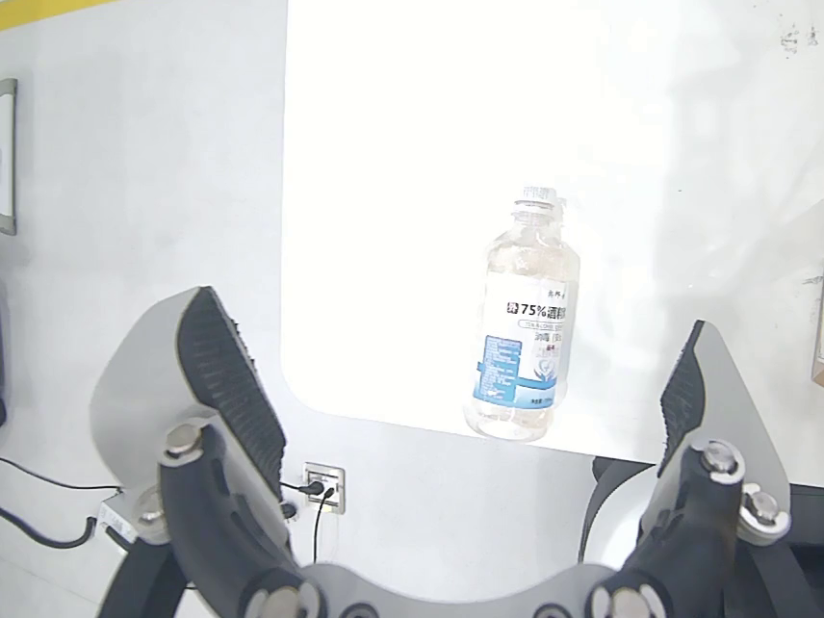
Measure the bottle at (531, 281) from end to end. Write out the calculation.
Real span: about 17.9 cm
Edges: (508, 440), (546, 187)
Apparent span = sqrt((546 - 508)^2 + (440 - 187)^2) = 256 px
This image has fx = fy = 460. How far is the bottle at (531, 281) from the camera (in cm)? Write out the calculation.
Distance from the camera = focal length * real span / apparent span = 460 * 17.9 / 256 = 32.2 cm
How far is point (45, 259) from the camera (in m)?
1.329
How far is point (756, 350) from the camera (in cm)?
32.9
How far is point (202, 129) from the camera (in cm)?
114.9
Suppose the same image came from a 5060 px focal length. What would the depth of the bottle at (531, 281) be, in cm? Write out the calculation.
Distance from the camera = focal length * real span / apparent span = 5060 * 17.9 / 256 = 353.8 cm
